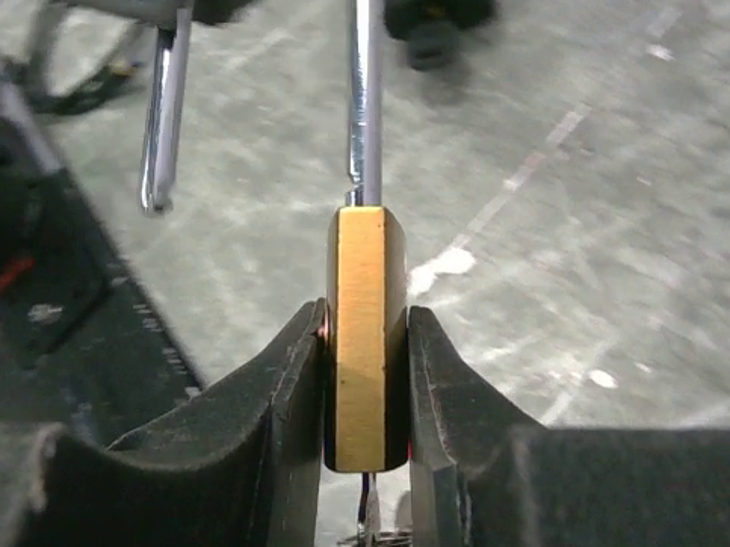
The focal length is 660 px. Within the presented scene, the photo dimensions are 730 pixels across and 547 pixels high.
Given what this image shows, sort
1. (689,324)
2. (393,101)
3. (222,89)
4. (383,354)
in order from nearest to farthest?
1. (383,354)
2. (689,324)
3. (393,101)
4. (222,89)

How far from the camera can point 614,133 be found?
0.271 meters

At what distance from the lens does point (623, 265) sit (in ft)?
0.835

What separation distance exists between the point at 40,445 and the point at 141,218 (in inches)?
14.89

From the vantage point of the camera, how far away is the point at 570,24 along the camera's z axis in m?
0.296

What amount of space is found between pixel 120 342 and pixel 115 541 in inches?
13.69

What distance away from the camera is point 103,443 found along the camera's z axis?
1.139ft

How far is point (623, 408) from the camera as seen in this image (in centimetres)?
24.0

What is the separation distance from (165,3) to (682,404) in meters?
0.210

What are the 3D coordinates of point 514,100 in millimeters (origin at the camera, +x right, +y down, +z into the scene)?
(70, -80, 298)

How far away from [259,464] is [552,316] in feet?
0.699

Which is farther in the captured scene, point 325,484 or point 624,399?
point 325,484

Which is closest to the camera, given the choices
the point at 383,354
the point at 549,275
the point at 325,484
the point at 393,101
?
the point at 383,354

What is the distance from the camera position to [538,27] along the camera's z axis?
30.3 cm

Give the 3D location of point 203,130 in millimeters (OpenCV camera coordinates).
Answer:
(-96, -85, 390)

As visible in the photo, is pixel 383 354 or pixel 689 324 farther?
pixel 689 324

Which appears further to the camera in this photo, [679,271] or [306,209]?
[306,209]

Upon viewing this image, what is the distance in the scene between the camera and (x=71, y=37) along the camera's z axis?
19.10 inches

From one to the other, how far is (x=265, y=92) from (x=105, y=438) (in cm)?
20.5

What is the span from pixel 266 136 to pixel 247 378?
0.282 meters

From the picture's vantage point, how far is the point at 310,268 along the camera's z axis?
32.4cm

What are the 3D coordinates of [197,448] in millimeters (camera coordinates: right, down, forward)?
(-18, 19, 72)

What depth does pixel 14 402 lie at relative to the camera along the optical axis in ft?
1.271
